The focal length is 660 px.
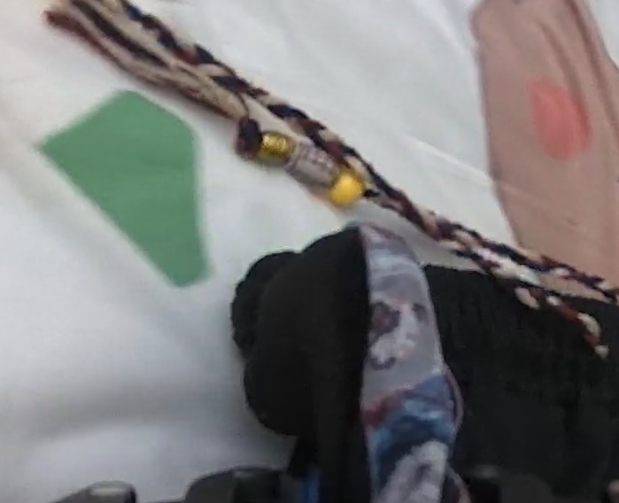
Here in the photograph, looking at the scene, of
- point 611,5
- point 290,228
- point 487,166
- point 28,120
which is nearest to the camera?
point 28,120

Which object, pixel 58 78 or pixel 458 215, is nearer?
pixel 58 78

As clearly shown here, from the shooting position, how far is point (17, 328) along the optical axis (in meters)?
0.161

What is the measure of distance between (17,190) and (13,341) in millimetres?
40

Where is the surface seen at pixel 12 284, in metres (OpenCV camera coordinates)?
(-0.079, 0.008, 0.162)

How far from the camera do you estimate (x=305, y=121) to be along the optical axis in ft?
0.680

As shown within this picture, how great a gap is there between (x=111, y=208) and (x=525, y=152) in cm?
17.5

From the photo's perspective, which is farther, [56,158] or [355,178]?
[355,178]

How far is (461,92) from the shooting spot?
0.841ft

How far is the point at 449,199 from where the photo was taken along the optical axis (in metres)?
0.241

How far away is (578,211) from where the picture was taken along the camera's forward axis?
279 millimetres

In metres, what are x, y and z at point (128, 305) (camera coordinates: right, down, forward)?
(-0.050, 0.014, 0.177)

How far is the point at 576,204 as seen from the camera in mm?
280

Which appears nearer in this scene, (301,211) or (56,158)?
(56,158)

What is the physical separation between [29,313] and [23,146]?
0.045 m

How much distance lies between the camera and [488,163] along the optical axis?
10.08 inches

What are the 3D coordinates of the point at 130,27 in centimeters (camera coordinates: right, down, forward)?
(-5.4, -6.6, 18.2)

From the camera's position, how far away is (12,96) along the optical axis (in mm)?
167

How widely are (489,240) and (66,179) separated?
6.01 inches

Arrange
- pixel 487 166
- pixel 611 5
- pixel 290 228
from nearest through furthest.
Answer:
pixel 290 228, pixel 487 166, pixel 611 5

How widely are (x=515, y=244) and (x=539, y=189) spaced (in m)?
0.032

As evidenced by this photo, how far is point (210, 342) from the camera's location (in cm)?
18.7

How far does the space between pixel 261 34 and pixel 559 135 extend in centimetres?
14.8
